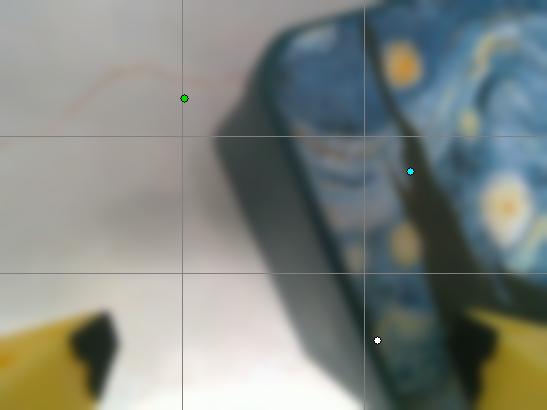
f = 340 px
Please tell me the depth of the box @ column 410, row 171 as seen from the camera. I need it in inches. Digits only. 3.5
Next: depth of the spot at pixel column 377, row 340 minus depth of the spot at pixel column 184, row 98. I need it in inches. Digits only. -2.3
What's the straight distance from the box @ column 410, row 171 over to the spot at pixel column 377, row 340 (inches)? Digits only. 1.8
